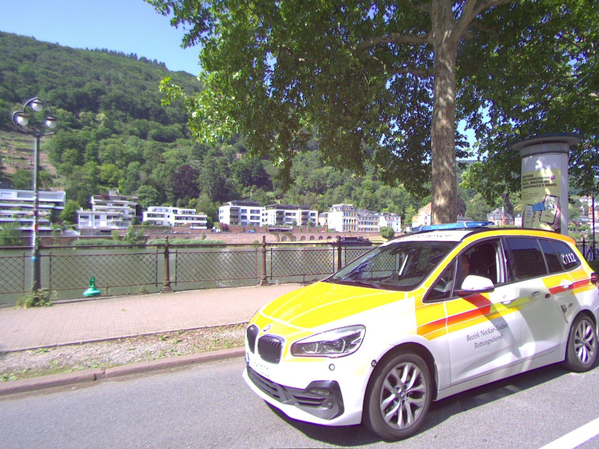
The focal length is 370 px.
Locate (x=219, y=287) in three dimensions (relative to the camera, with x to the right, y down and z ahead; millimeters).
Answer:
(-1986, 1517, 9296)

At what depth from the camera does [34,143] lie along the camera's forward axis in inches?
292

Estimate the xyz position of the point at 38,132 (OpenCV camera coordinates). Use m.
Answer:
(-5.09, -1.73, 7.45)

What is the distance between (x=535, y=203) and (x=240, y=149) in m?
8.60

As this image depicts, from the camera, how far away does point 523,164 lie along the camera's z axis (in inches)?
430

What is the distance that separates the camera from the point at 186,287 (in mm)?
9288

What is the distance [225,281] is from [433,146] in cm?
637

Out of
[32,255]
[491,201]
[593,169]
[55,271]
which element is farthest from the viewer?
[491,201]

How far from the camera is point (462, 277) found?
129 inches

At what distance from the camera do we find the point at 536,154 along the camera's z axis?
34.7 ft

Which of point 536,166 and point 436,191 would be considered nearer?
point 436,191

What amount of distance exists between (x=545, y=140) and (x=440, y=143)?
418cm

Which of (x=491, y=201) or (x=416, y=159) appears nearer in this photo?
(x=416, y=159)

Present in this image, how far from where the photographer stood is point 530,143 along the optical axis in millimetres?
10660

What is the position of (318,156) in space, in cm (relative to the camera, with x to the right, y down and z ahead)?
(44, -154, 876)

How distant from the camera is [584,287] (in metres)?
4.26

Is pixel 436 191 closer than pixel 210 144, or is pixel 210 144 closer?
pixel 210 144

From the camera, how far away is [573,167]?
20624 mm

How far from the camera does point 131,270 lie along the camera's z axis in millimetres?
8575

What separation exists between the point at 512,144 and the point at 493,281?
32.3ft

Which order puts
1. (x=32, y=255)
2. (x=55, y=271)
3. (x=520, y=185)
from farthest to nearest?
(x=520, y=185), (x=55, y=271), (x=32, y=255)

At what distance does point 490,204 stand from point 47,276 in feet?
75.6

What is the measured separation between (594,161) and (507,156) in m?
7.39
